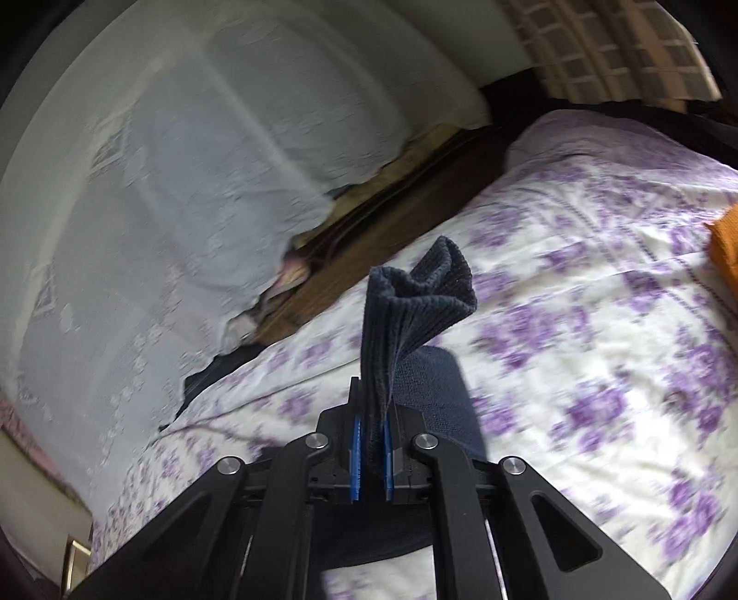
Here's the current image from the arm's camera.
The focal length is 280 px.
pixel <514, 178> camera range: 279 mm
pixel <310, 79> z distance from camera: 387 mm
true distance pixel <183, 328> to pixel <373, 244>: 459 mm
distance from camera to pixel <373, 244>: 536 mm
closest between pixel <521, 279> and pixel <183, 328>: pixel <521, 279>
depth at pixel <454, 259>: 114 mm
